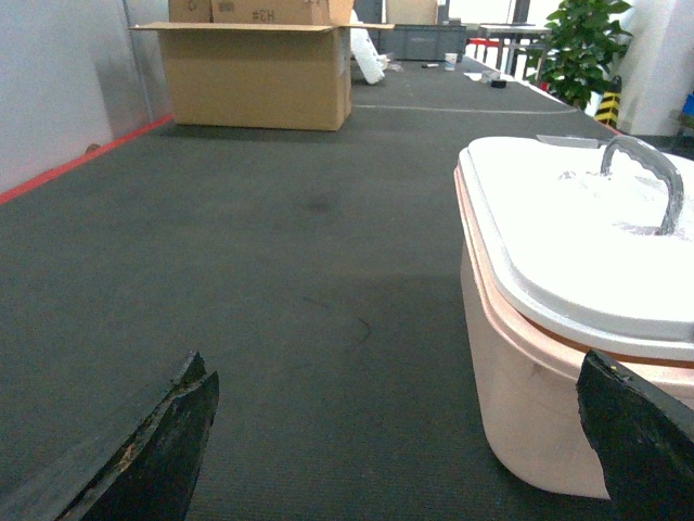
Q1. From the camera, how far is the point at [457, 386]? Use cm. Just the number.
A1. 38.4

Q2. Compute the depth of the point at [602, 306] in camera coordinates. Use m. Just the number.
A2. 0.212

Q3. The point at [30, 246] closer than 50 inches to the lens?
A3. Yep.

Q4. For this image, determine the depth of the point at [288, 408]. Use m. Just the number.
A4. 0.363

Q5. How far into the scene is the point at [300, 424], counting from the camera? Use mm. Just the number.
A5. 349

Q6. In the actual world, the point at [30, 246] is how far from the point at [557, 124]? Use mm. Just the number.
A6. 1310

